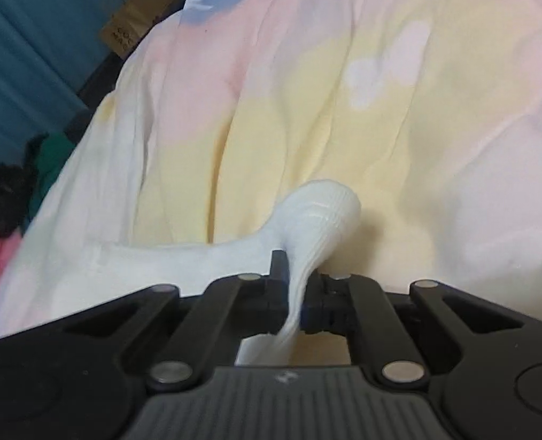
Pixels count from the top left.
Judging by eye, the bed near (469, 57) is 7.0 inches from the camera.
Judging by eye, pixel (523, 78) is 5.9 inches from the camera.
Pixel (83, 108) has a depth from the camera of 48.1 inches.
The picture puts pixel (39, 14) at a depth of 43.1 inches.
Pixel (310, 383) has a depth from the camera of 2.4 inches.
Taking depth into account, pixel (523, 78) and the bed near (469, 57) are 1.5 inches apart.
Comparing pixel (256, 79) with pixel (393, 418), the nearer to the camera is pixel (393, 418).
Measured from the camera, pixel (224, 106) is 12.3 inches away.
